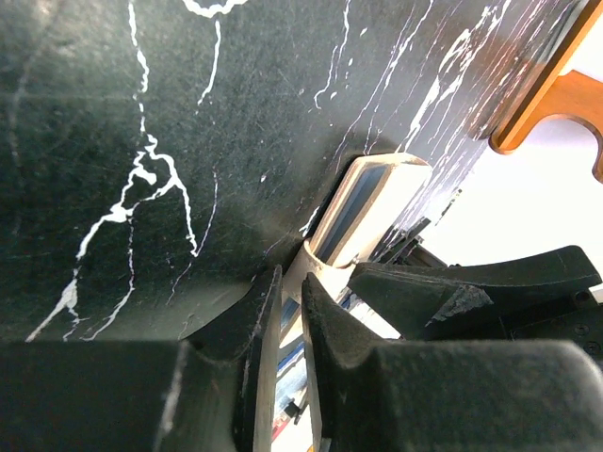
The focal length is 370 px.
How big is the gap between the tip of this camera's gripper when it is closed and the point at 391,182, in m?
0.056

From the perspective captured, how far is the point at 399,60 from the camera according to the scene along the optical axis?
11.9 cm

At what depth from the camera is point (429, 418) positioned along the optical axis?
1.16 inches

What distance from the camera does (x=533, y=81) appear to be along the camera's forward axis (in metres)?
0.443

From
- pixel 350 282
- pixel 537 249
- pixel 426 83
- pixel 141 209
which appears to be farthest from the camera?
pixel 537 249

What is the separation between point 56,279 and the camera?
6.3 cm

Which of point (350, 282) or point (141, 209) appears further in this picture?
point (350, 282)

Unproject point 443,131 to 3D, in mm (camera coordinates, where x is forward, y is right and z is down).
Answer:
(247, 100, -65)

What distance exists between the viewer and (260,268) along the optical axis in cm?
13.8

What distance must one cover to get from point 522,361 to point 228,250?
8.6cm

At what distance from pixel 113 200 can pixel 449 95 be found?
0.632 feet

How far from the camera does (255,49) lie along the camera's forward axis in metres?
0.066

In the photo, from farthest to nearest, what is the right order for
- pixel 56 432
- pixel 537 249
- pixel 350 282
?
pixel 537 249
pixel 350 282
pixel 56 432

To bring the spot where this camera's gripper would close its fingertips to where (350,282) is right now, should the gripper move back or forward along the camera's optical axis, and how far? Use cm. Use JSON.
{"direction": "forward", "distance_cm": 4.1}

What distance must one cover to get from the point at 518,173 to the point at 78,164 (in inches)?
29.99

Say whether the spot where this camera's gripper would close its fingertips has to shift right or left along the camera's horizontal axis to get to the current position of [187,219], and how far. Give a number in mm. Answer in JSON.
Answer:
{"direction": "left", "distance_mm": 22}

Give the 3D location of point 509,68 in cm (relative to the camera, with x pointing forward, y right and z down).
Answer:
(30.0, 17.6, -13.2)

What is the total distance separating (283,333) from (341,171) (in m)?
0.084

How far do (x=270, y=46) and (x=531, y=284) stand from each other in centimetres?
17.7

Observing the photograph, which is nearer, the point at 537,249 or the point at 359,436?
the point at 359,436

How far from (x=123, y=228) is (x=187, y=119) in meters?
0.024

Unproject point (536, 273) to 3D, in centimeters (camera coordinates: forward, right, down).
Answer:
(18.6, 12.3, 2.3)

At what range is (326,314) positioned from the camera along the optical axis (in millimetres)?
94

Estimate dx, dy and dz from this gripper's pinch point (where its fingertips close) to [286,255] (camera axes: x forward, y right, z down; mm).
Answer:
(4, -1, -8)

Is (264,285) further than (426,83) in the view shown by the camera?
No

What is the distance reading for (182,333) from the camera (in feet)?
0.391

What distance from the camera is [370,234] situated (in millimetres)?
171
